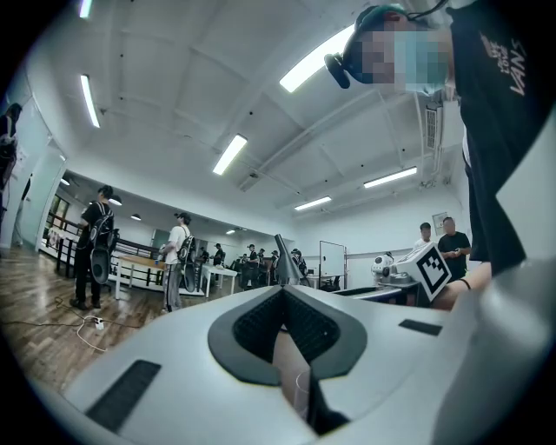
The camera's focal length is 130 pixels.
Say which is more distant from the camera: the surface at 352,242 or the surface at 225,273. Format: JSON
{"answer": "surface at 352,242"}
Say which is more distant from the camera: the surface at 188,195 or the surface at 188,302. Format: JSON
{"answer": "surface at 188,195"}
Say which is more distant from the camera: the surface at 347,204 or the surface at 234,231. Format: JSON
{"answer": "surface at 234,231"}
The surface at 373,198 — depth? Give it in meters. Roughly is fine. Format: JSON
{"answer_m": 3.5}
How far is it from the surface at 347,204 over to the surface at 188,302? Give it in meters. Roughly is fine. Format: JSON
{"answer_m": 5.1}
